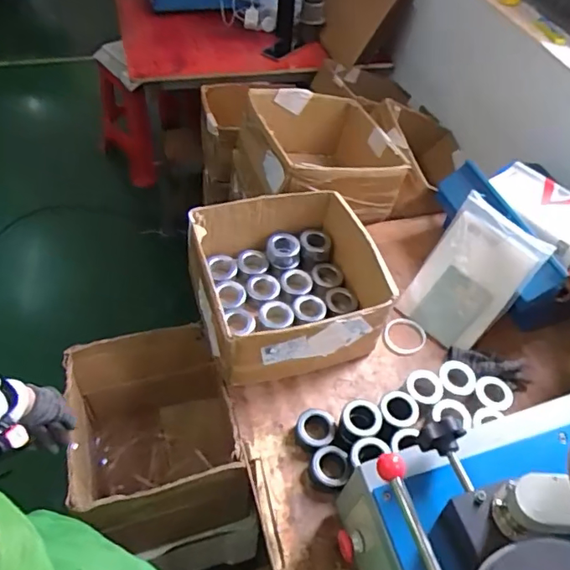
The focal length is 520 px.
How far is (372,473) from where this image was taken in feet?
2.318

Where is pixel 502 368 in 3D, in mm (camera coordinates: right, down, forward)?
(421, 162, 1007)

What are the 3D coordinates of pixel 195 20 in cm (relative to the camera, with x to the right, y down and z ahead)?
(-29.8, -88.4, 173.8)

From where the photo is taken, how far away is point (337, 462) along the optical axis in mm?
873

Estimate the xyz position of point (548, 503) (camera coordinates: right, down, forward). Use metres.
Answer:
(0.281, 0.232, 0.553)

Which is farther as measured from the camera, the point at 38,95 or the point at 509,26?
the point at 38,95

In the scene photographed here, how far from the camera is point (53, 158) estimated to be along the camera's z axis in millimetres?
2135

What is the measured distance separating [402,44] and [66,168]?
4.529ft

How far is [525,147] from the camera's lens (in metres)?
1.341

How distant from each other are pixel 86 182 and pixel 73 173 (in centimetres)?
7.0

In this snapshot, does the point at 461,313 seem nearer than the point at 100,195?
Yes

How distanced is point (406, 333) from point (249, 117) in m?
0.590

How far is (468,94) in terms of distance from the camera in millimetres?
1468

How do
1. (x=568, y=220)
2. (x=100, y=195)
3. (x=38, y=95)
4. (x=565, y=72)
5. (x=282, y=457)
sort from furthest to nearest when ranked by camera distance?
1. (x=38, y=95)
2. (x=100, y=195)
3. (x=565, y=72)
4. (x=568, y=220)
5. (x=282, y=457)

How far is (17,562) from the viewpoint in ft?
0.926

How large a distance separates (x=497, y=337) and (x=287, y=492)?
1.955ft

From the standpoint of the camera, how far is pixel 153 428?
1185 mm

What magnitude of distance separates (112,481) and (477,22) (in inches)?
55.99

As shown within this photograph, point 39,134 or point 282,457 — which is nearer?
point 282,457

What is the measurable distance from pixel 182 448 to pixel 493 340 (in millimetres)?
730

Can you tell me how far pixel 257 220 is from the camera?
1.071m

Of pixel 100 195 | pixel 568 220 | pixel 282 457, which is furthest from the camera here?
pixel 100 195

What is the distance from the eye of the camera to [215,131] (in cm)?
138.0
